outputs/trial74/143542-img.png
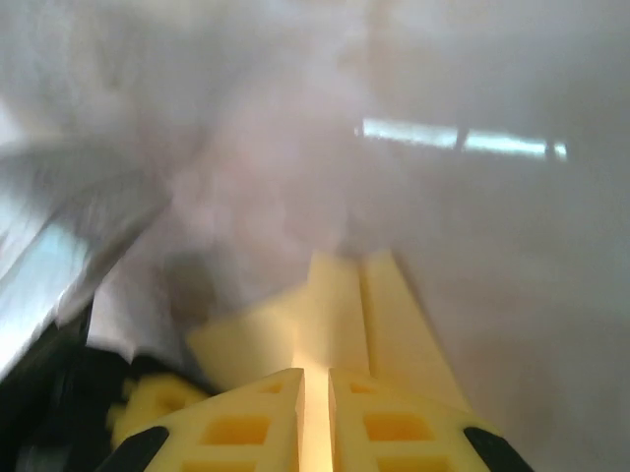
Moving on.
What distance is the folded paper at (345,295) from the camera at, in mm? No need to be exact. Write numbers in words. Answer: ninety-six millimetres
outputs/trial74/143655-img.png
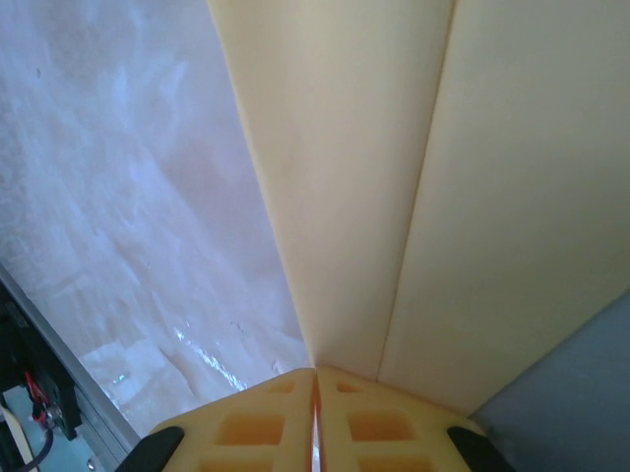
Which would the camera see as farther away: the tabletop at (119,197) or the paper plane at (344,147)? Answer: the tabletop
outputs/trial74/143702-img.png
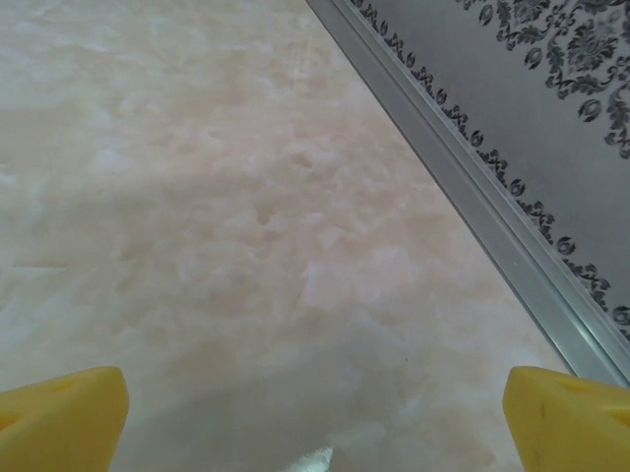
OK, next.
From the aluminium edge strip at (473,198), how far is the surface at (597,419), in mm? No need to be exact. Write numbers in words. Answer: two hundred twenty millimetres
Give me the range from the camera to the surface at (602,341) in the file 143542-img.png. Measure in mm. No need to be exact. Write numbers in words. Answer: sixty-five millimetres
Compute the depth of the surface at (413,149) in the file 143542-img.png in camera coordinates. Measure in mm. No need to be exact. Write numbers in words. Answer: seventy-seven millimetres
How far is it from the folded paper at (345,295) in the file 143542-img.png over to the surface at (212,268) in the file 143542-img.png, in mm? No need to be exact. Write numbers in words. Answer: fifty millimetres
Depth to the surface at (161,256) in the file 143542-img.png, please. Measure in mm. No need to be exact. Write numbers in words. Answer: one hundred forty-one millimetres
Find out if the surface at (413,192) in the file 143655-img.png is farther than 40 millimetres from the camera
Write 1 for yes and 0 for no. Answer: 1
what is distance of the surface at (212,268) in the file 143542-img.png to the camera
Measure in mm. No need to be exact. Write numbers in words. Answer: one hundred twenty-five millimetres
